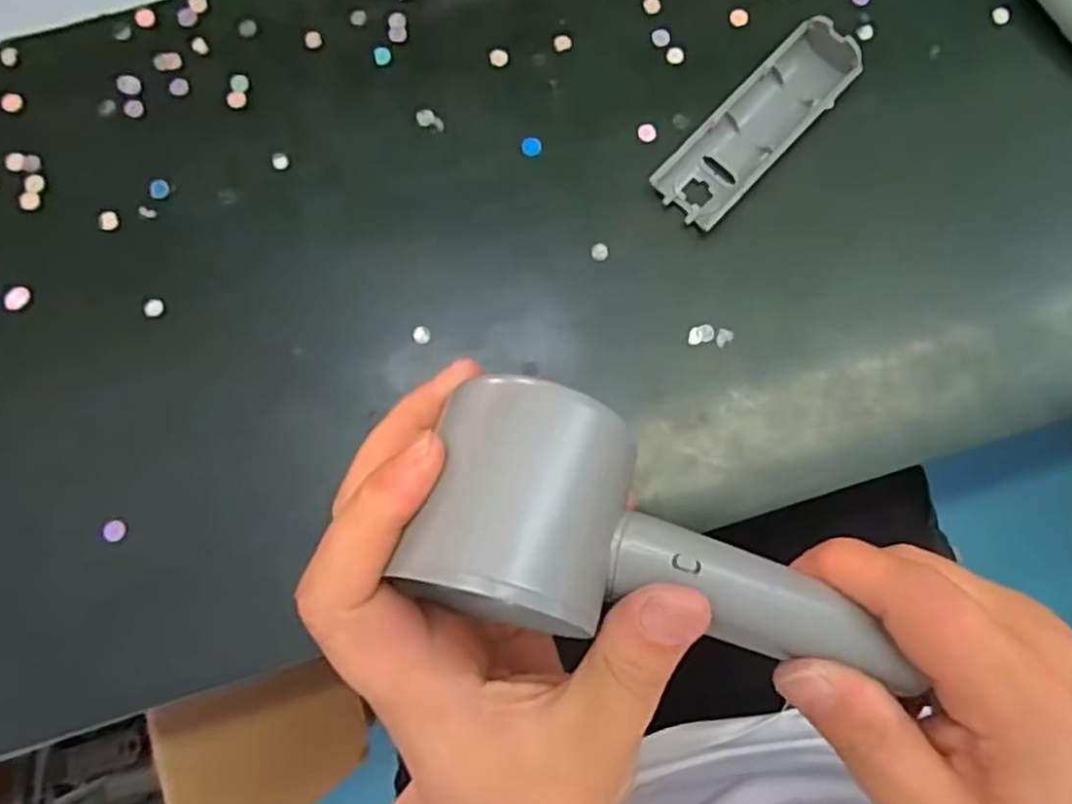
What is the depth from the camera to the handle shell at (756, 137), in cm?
32.0
